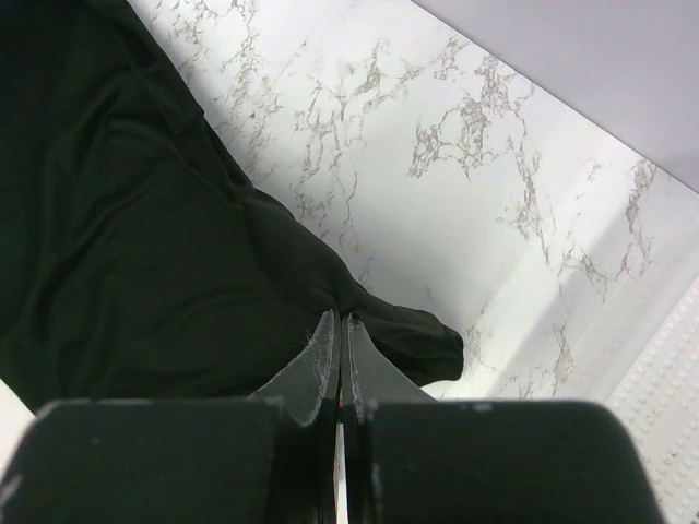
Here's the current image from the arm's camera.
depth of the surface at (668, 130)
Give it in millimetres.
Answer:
The surface at (668, 130) sits about 343 mm away.
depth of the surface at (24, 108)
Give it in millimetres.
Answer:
The surface at (24, 108) sits about 383 mm away.
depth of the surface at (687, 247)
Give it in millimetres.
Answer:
The surface at (687, 247) sits about 378 mm away.
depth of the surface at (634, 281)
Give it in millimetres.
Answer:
The surface at (634, 281) sits about 375 mm away.
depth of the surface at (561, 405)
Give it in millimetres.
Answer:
The surface at (561, 405) sits about 34 mm away.
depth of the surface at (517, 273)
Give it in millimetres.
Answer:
The surface at (517, 273) sits about 375 mm away.
